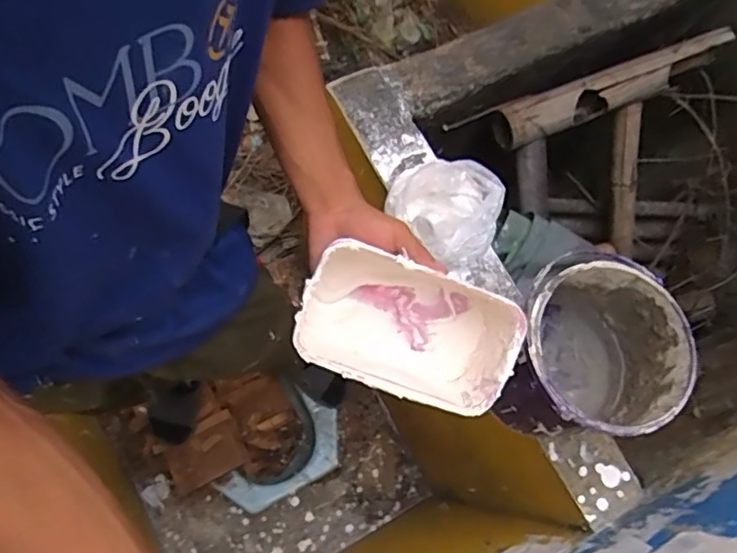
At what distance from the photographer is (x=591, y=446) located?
809 mm

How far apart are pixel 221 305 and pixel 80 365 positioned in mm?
157

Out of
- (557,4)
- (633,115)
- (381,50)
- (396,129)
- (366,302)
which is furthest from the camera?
(381,50)

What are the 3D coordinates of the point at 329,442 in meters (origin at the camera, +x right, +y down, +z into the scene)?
(-0.100, 0.419, 1.451)

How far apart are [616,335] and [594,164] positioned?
0.64 meters

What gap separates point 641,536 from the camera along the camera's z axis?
69.7cm

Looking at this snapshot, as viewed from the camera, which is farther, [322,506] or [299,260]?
[299,260]

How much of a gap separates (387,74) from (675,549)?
74.3cm

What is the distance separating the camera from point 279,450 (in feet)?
5.01

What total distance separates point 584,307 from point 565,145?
61.3cm

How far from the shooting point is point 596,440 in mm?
815

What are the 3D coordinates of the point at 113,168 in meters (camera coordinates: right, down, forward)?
(-0.147, -0.062, 0.331)

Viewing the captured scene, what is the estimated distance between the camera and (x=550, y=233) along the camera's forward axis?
1.13 m

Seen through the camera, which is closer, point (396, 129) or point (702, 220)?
point (396, 129)

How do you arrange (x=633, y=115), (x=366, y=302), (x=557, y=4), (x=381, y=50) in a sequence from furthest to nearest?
(x=381, y=50), (x=633, y=115), (x=557, y=4), (x=366, y=302)

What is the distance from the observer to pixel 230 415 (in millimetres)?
1440

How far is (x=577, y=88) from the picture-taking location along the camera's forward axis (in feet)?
3.67

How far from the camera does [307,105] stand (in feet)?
1.73

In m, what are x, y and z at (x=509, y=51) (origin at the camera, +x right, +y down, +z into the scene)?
(0.236, -0.378, 1.019)

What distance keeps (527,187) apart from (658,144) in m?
0.41

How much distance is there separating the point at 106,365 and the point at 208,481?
2.983 ft

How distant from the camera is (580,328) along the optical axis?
82.2cm
